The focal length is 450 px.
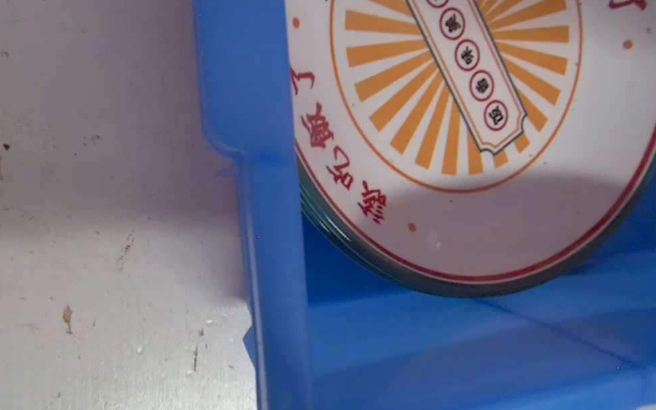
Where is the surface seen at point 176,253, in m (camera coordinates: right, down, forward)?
(-0.065, 0.020, 0.184)

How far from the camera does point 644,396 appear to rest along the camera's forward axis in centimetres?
14.5

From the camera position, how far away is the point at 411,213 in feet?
0.635

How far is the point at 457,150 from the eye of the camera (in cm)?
20.5

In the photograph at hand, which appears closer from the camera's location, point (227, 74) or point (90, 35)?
point (227, 74)

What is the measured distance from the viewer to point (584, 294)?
0.202 meters

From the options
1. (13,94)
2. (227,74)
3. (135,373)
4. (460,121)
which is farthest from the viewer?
(460,121)

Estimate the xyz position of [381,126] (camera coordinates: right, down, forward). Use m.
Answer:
(0.019, -0.029, 0.191)

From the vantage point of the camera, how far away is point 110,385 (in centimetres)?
17.6

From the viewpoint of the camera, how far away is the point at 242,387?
19.8 centimetres

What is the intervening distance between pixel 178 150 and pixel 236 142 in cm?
9.5

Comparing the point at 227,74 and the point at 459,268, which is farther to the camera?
the point at 459,268

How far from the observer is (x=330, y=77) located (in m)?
0.180

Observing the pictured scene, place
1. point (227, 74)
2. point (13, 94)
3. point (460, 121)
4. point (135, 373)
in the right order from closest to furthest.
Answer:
1. point (227, 74)
2. point (13, 94)
3. point (135, 373)
4. point (460, 121)

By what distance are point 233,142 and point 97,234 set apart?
0.107 m

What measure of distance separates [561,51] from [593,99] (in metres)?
0.025

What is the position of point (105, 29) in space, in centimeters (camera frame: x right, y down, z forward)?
(-9.0, -6.7, 17.0)

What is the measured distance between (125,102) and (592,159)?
20.4 centimetres

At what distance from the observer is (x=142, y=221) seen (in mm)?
178

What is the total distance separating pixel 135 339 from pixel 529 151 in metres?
0.188

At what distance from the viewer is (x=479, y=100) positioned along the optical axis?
0.685ft

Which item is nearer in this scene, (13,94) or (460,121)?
(13,94)

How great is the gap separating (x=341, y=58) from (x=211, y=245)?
0.089m
